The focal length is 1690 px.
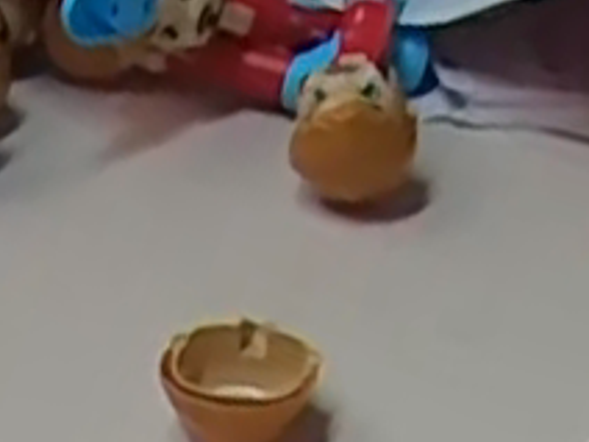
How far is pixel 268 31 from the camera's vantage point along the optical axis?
2.136 ft

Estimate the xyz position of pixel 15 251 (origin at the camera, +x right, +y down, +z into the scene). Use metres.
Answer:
(-0.093, 0.010, 0.560)

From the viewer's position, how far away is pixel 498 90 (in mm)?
652

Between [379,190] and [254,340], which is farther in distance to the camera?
[379,190]

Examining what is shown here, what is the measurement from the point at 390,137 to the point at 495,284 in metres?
0.064

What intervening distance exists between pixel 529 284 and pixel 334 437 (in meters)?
0.101

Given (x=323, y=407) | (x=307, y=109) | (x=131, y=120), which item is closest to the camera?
(x=323, y=407)

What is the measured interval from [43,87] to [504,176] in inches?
7.24

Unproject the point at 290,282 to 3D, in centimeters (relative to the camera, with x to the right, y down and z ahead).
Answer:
(-0.1, 2.0, 54.2)

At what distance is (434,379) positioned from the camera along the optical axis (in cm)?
51.7

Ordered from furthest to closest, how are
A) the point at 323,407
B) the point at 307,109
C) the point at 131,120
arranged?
the point at 131,120 > the point at 307,109 > the point at 323,407

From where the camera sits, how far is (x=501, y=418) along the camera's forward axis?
20.11 inches

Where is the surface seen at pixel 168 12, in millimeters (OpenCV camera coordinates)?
(-46, -76, 621)

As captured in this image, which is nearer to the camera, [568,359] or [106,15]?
[568,359]

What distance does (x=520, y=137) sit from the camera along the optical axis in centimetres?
63.7

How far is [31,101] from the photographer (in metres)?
0.660

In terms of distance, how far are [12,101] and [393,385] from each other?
0.232 meters

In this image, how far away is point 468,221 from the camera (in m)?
0.592

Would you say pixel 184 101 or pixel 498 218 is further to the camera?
pixel 184 101

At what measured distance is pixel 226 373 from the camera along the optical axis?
0.501 metres

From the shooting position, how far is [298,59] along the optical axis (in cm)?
64.2

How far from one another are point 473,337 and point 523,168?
108 millimetres

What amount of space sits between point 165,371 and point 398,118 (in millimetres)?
154
